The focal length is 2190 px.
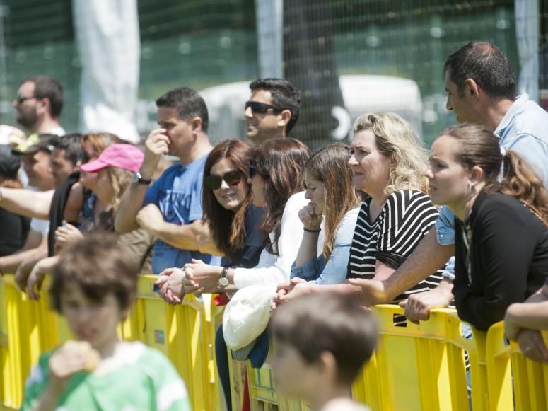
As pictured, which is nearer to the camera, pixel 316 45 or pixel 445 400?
pixel 445 400

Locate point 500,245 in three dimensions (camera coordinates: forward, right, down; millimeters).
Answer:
(7414, 764, 136)

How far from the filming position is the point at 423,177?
942 cm

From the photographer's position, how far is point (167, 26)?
101 ft

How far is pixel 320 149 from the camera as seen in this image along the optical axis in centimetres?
975

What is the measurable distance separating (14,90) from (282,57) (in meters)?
13.2

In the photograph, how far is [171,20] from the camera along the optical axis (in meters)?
30.9

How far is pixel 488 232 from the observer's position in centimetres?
745

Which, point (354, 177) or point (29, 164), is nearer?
point (354, 177)

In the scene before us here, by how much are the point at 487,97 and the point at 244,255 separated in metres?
1.53

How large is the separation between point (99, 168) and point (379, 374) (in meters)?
5.18

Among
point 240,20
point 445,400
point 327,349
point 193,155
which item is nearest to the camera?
point 327,349

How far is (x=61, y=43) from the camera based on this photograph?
115 feet

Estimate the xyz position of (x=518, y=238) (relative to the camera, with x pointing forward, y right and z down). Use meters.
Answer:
(7.43, 0.83, 0.11)

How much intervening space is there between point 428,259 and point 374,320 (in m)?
3.11

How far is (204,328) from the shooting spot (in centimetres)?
1115

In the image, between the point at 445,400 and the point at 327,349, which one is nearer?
the point at 327,349

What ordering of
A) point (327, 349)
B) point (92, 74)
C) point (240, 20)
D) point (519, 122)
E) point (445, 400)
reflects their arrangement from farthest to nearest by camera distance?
1. point (240, 20)
2. point (92, 74)
3. point (519, 122)
4. point (445, 400)
5. point (327, 349)

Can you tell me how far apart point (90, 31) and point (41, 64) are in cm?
1400

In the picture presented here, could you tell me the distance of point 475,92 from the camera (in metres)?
10.3

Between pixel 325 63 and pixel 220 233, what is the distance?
1005 centimetres

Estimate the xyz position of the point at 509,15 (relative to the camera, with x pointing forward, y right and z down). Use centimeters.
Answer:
(2107, 226, -182)

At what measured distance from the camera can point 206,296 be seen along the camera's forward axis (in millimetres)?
11074
